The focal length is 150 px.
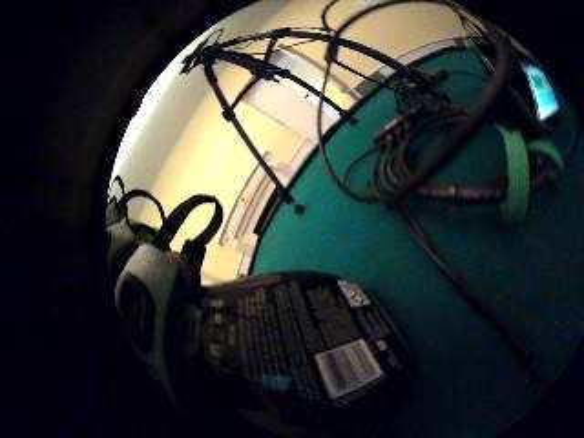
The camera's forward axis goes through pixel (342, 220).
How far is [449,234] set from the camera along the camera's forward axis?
0.336ft

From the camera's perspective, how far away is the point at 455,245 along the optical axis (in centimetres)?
9.5

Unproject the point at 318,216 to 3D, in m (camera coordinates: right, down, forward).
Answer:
(-0.054, -0.010, 0.338)

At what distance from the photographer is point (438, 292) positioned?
91 mm

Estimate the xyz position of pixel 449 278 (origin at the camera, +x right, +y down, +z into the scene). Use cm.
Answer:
(7.5, 4.0, 8.2)

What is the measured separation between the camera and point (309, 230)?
33.7 centimetres

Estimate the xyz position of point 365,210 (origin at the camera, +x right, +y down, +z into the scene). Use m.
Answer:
(0.034, -0.014, 0.215)

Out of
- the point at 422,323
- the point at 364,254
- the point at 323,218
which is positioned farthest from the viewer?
the point at 323,218

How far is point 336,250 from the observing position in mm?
222

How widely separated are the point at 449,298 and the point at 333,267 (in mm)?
159

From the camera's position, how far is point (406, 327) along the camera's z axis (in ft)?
0.31

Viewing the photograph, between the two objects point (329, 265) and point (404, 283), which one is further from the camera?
point (329, 265)

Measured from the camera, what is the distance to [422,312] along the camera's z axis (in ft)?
0.30

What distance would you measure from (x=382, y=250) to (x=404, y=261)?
32mm

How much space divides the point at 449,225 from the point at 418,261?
4.2cm

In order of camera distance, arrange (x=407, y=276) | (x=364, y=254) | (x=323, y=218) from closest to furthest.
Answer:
(x=407, y=276), (x=364, y=254), (x=323, y=218)

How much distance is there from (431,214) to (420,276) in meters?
0.06

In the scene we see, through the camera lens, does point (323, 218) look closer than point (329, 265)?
No

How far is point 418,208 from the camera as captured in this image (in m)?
0.14

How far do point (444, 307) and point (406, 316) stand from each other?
0.03m

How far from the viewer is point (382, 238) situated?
16.7cm

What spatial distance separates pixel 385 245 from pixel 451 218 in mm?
75

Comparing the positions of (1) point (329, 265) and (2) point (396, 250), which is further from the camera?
(1) point (329, 265)
